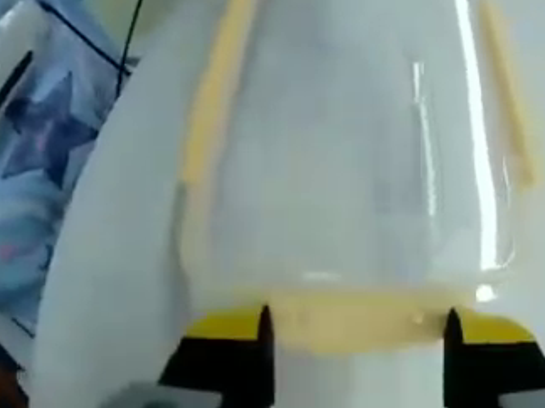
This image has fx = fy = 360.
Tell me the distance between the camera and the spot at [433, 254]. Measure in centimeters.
17.8
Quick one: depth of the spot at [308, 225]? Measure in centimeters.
19.2
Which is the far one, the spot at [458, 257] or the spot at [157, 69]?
spot at [157, 69]
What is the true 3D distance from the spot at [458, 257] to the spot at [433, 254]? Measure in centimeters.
1.6
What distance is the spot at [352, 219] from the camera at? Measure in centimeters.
19.0
